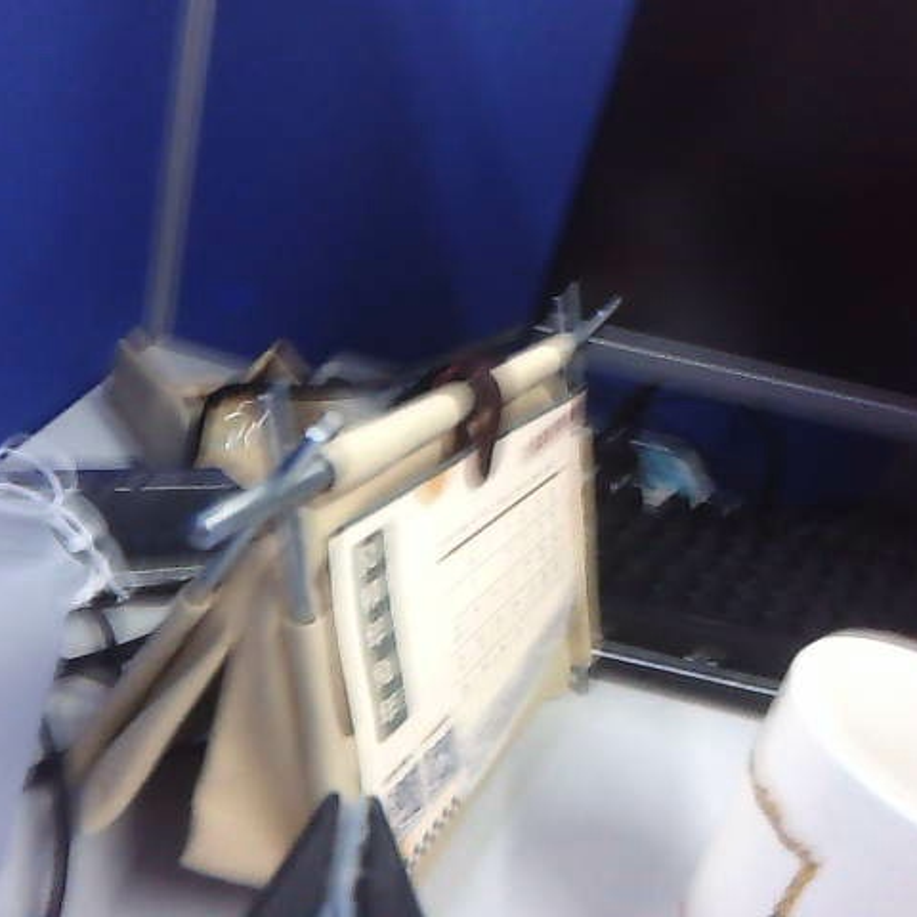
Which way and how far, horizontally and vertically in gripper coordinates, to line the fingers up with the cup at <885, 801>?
Right 11.2 centimetres, down 8.7 centimetres
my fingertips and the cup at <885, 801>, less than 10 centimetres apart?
No
